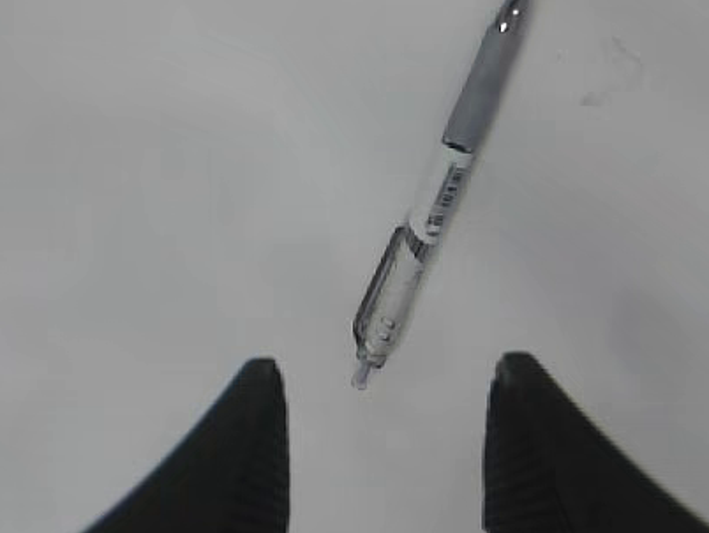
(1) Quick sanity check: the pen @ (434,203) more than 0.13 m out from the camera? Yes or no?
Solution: Yes
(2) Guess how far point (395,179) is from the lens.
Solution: About 30.0 cm
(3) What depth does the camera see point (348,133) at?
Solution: About 30.0 cm
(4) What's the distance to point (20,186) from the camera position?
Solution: About 34.5 cm
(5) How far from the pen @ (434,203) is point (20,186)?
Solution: About 16.8 cm
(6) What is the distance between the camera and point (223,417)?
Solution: About 10.1 cm
